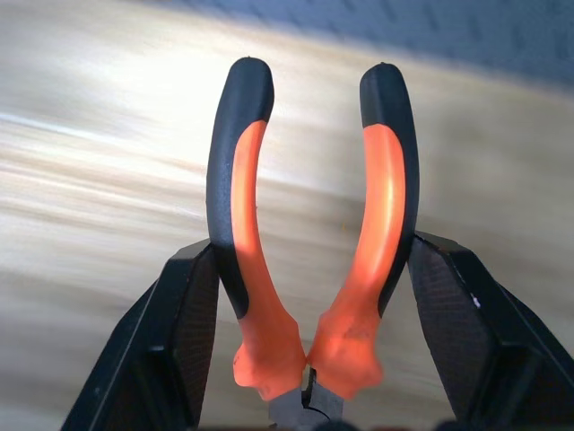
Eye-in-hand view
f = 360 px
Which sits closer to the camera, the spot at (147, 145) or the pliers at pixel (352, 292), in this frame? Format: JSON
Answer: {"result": "pliers at pixel (352, 292)"}
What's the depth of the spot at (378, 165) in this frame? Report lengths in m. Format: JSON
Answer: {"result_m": 0.092}
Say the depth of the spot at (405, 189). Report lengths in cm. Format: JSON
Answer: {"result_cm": 9.2}
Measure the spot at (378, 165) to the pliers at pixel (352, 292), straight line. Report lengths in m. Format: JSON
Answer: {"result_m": 0.033}
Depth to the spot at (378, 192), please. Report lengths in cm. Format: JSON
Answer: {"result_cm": 9.1}
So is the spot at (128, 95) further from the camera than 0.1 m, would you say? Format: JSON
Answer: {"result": true}
